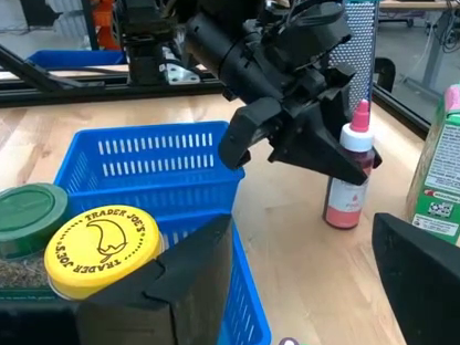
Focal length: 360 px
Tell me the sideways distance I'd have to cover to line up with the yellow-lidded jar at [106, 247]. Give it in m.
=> left 0.082 m
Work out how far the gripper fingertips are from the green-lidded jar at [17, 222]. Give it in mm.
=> ~143 mm
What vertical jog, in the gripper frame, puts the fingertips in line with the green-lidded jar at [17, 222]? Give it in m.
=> down 0.027 m
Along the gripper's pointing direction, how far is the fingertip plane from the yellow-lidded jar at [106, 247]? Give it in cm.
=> ~4.0 cm
